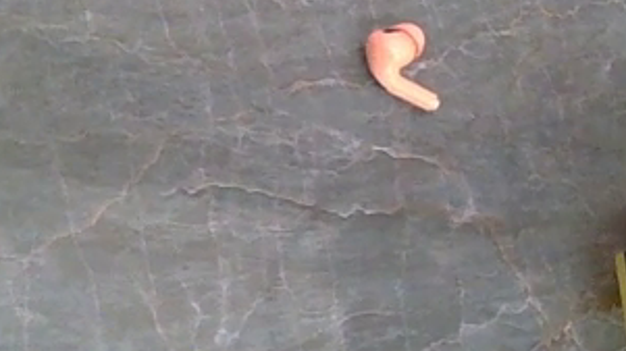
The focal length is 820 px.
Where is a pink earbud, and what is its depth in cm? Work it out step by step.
Position in the image: (398, 65)
Edges: (389, 28), (407, 102)
Apparent span = √((407 - 389)² + (102 - 28)²) = 76 px
Physical span ≈ 2.5 cm
Distance from the camera = focal length · physical span / apparent span = 820 · 2.5 / 76 = 27.0 cm
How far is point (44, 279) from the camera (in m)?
0.219
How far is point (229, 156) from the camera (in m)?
0.248
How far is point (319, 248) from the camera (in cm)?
25.2
